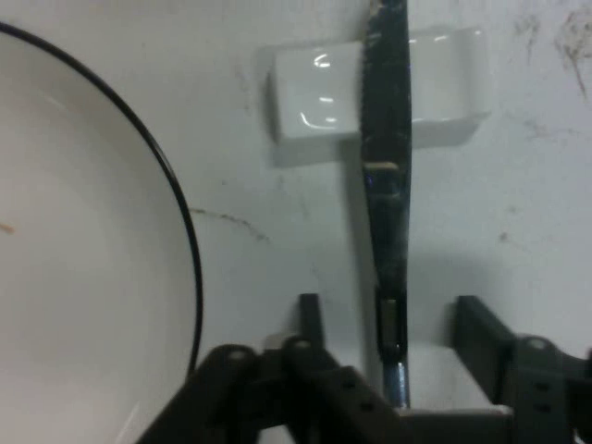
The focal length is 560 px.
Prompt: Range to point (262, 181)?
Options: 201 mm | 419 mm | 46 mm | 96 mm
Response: 201 mm

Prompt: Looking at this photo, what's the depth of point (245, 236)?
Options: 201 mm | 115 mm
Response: 201 mm

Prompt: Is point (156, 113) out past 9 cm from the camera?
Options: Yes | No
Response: Yes

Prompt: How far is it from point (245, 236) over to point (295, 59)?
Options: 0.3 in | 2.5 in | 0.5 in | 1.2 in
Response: 2.5 in

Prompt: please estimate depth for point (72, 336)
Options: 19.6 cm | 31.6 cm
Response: 19.6 cm

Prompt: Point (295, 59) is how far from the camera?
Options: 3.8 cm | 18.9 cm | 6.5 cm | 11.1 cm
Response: 18.9 cm

